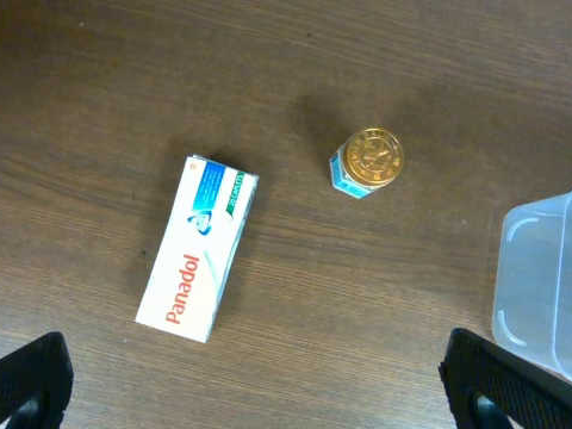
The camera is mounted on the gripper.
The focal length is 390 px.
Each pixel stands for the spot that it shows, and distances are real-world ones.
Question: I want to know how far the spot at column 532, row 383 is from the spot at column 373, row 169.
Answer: About 19.9 centimeters apart.

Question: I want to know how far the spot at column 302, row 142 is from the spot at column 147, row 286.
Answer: About 15.9 centimeters apart.

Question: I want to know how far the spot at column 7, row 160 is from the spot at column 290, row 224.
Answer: About 22.4 centimeters apart.

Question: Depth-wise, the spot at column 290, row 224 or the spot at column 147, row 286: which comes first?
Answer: The spot at column 147, row 286 is nearer the lens.

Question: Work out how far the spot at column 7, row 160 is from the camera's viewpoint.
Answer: It's roughly 28.3 centimeters from the lens.

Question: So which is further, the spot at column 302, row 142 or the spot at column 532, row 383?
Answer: Farther: the spot at column 302, row 142

